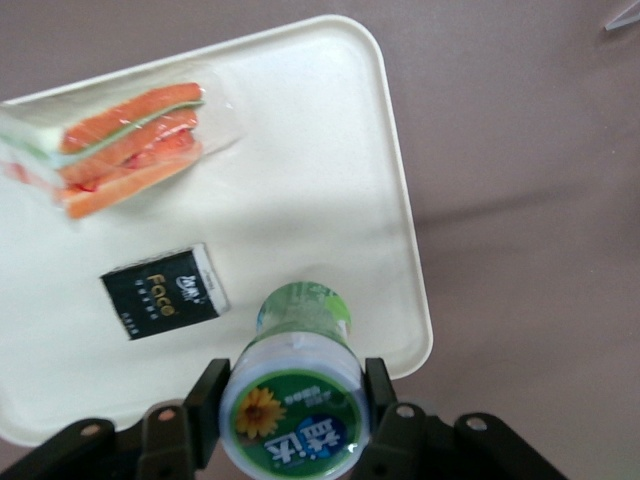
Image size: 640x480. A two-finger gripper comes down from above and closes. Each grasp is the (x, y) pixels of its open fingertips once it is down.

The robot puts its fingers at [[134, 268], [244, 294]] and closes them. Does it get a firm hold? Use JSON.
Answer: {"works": false, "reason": "finger_hits_object"}

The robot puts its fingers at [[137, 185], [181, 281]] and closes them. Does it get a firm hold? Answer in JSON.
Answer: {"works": false, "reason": "finger_hits_object"}

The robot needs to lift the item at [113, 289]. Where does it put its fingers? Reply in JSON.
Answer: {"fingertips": [[152, 240], [189, 329]]}

